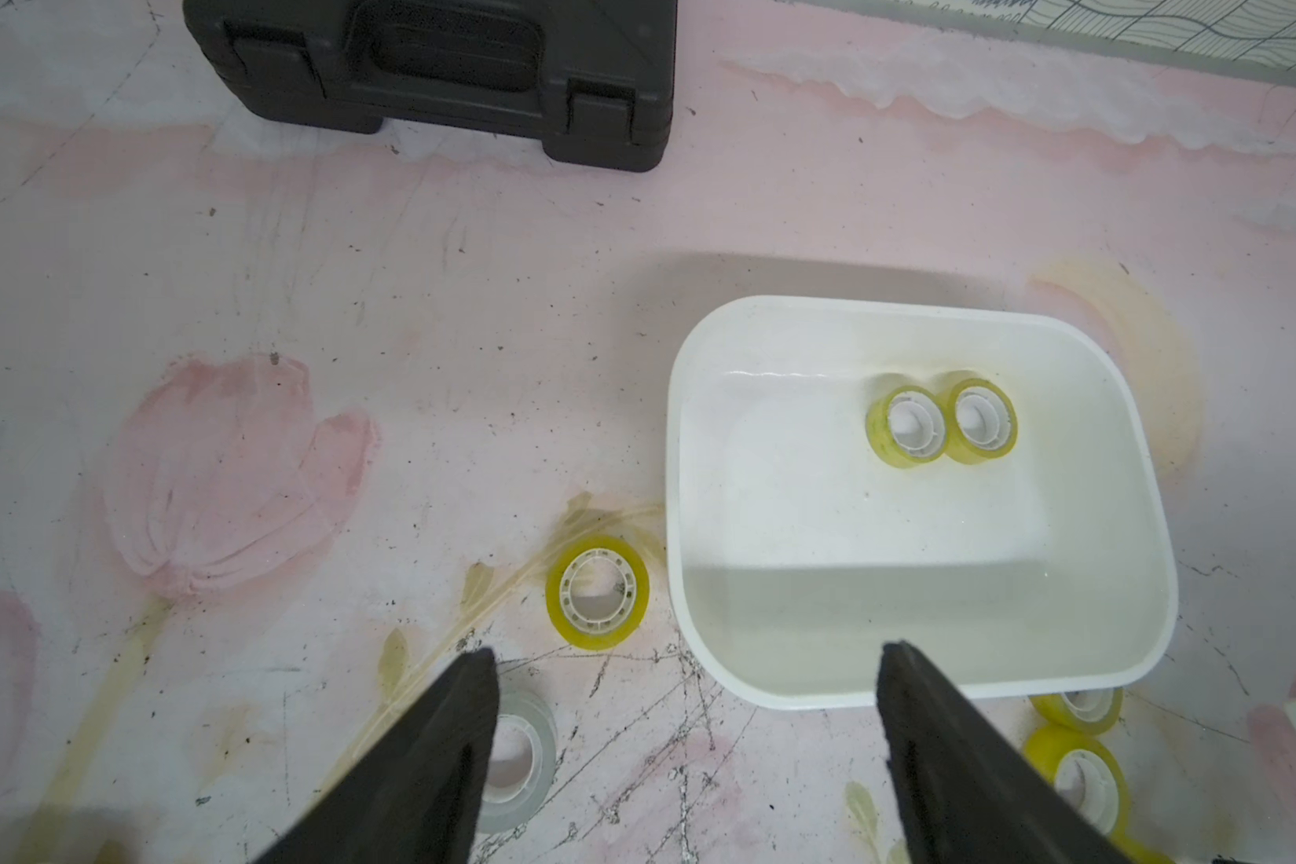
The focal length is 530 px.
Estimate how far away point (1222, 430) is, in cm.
35.9
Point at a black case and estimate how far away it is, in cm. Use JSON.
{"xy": [431, 44], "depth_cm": 28.3}
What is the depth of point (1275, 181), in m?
0.44
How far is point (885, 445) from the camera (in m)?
0.30
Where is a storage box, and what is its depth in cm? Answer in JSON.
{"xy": [842, 543], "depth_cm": 28.9}
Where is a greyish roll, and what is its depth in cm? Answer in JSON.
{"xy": [545, 745], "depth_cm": 22.6}
